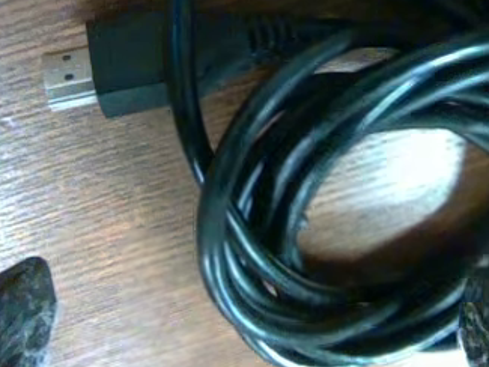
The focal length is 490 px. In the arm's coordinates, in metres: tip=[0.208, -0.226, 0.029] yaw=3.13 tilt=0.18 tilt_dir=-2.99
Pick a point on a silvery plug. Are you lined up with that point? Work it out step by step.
Silvery plug: at (63, 77)
Where the gripper would land: (253, 248)
Gap right in the picture ≈ -0.035 m
Gap up in the picture ≈ 0.038 m
Picture right, in the arm's axes = (cos(yaw), sin(yaw)) = (cos(3.13), sin(3.13)) = (-1.000, 0.012)
Picture up, in the arm's axes = (-sin(yaw), cos(yaw)) = (-0.012, -1.000)
Move = gap right × picture right + gap up × picture up = -0.035 × (-1.000, 0.012) + 0.038 × (-0.012, -1.000) = (0.035, -0.038) m
Target = tip + move = (0.208, -0.226) + (0.035, -0.038) = (0.243, -0.264) m
Length of the move = √(0.035² + (-0.038)²) = 0.052 m
Lined up (within 0.02 m)? 0.052 ≥ 0.02, so no
